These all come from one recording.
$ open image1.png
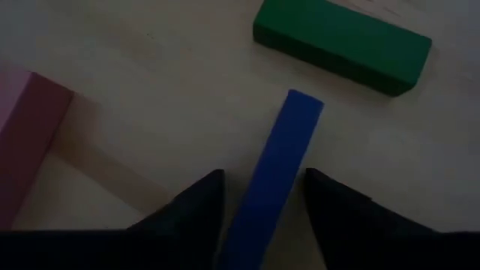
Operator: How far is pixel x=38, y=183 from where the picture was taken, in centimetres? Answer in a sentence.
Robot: The range from the camera to pixel x=38, y=183 is 11.5 cm.
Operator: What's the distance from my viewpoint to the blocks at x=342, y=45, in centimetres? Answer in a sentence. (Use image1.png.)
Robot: Along the camera's viewing axis, the blocks at x=342, y=45 are 10.0 cm out.
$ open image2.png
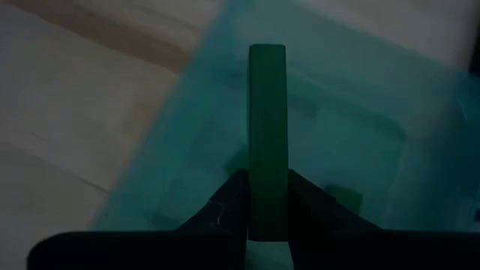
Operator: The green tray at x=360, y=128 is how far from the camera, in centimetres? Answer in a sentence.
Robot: The distance between the lens and the green tray at x=360, y=128 is 20.7 cm.
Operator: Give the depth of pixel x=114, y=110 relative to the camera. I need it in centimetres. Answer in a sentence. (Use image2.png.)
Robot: Pixel x=114, y=110 is at a depth of 20.9 cm.
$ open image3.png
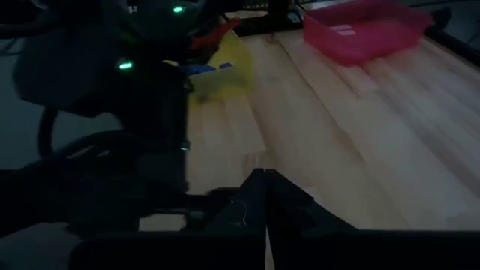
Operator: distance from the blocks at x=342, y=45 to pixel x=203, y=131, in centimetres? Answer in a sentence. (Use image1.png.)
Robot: The direct distance between the blocks at x=342, y=45 and pixel x=203, y=131 works out to 7.0 cm.
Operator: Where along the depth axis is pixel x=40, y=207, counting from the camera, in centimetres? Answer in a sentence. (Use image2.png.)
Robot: Along the camera's viewing axis, pixel x=40, y=207 is 19.0 cm out.
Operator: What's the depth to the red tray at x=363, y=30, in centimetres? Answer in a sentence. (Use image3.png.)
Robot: The z-distance from the camera to the red tray at x=363, y=30 is 66.9 cm.
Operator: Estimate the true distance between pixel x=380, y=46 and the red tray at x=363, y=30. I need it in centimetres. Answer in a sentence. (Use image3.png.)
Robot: In the real scene, pixel x=380, y=46 and the red tray at x=363, y=30 are separated by 14.4 cm, point to point.
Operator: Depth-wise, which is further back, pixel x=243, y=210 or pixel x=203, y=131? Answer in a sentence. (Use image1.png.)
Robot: Out of pixel x=243, y=210 and pixel x=203, y=131, the one further from the camera is pixel x=203, y=131.
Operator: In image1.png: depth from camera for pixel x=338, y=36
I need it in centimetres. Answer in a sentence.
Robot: The camera depth at pixel x=338, y=36 is 10.1 cm.
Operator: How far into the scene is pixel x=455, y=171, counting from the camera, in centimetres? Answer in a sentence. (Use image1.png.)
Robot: The camera is separated from pixel x=455, y=171 by 10.2 cm.
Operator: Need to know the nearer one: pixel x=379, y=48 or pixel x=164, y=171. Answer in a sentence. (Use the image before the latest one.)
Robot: Of the two, pixel x=379, y=48 and pixel x=164, y=171, the one nearest the camera is pixel x=164, y=171.
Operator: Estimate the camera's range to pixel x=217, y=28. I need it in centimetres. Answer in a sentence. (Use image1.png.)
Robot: In camera coordinates, pixel x=217, y=28 has a depth of 12.1 cm.
